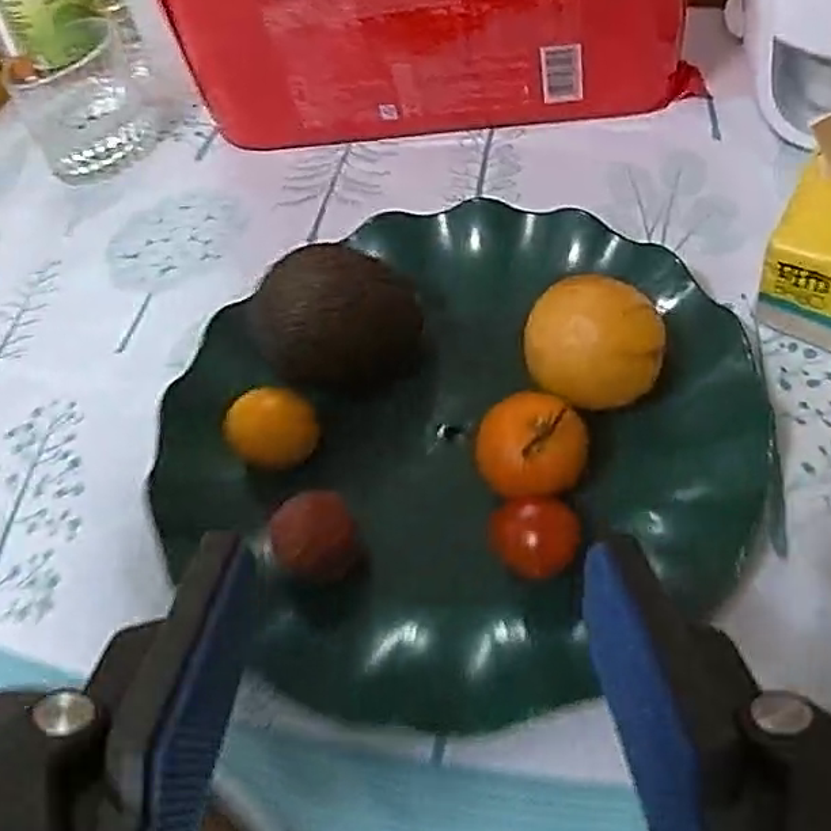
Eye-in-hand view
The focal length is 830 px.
If the photo is flipped horizontally, on which side of the large dark brown fruit at (336, 318) would the orange at (532, 441) appear: right or left? left
If the image were flipped so that up becomes down, which side of the large dark brown fruit at (336, 318) would the orange at (532, 441) be on, right or left? right
